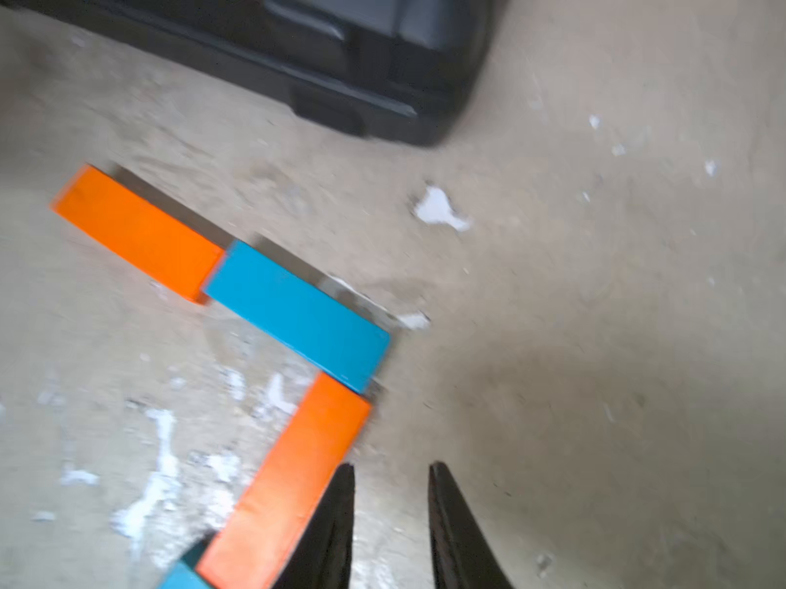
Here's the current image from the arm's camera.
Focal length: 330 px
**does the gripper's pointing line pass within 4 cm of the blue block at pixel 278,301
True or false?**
False

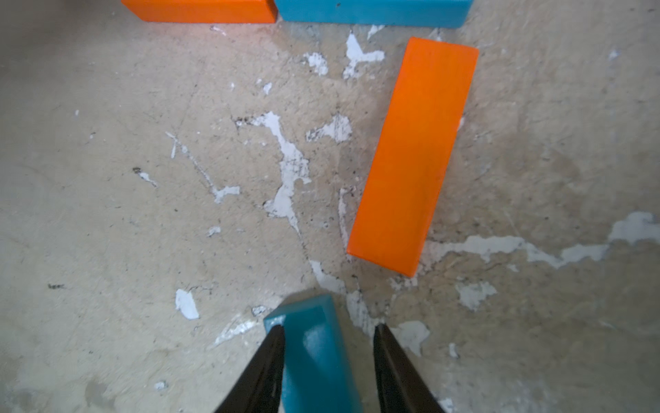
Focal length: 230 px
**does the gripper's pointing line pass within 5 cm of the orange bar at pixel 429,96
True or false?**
False

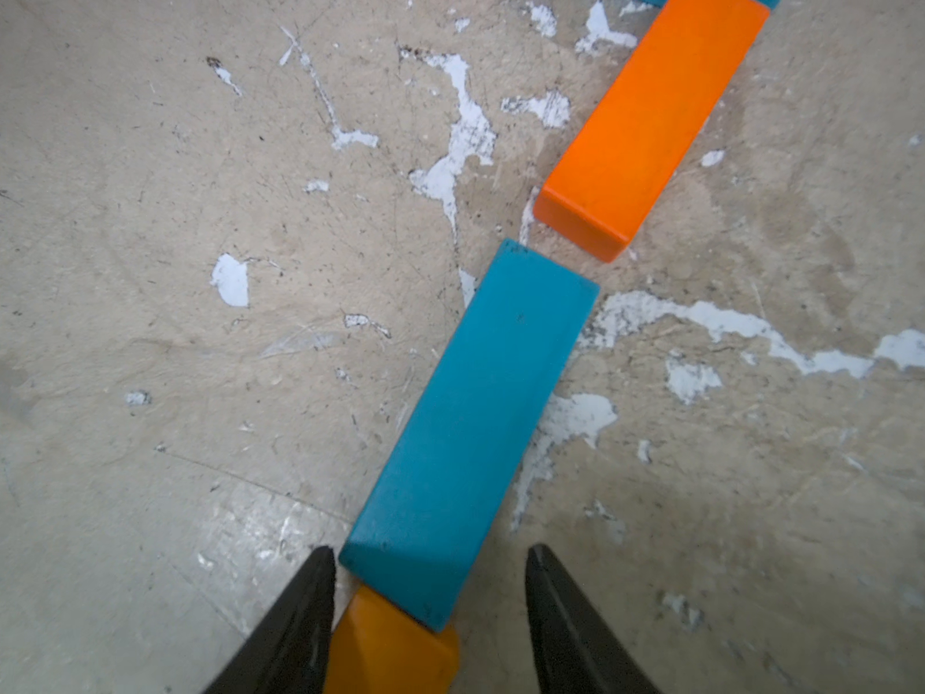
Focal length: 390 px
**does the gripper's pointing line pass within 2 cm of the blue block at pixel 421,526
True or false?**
True

